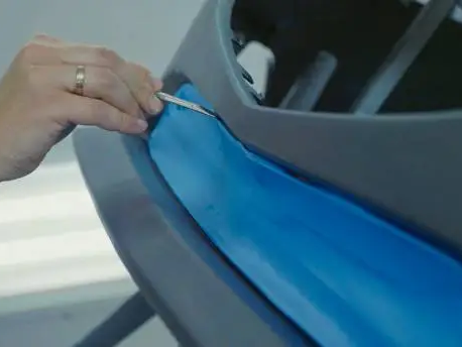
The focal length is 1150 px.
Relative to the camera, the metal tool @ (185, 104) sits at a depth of 0.85 meters.
